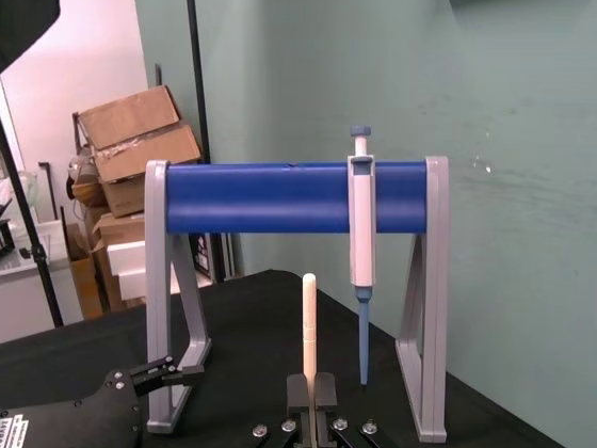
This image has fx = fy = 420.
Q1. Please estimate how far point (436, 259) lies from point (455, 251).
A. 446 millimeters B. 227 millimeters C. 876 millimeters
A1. A

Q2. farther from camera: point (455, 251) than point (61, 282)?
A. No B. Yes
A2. A

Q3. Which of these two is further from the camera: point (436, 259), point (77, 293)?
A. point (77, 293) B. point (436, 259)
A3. A

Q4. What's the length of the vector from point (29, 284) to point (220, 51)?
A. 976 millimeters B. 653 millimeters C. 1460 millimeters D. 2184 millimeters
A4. A

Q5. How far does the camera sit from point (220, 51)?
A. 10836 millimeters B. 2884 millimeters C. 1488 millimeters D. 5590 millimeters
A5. C

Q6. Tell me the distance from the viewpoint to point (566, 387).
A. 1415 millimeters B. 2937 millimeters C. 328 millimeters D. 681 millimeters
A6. D

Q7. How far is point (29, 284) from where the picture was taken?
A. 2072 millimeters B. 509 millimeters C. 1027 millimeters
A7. C

